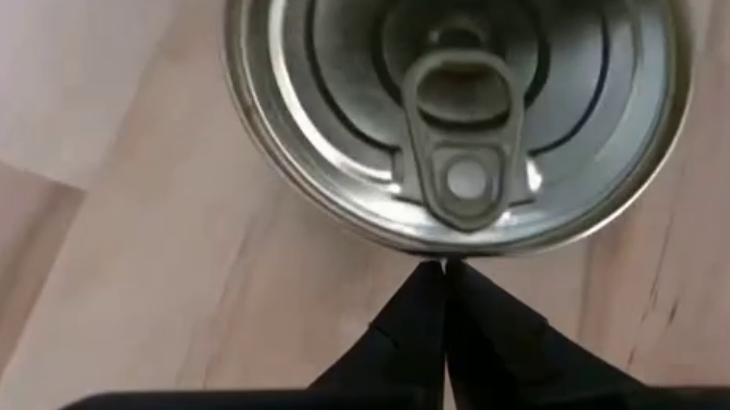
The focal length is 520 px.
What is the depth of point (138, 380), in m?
0.12
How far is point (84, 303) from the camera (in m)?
0.12
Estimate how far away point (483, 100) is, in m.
0.10
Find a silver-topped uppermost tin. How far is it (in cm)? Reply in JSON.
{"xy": [456, 40], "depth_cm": 10.4}
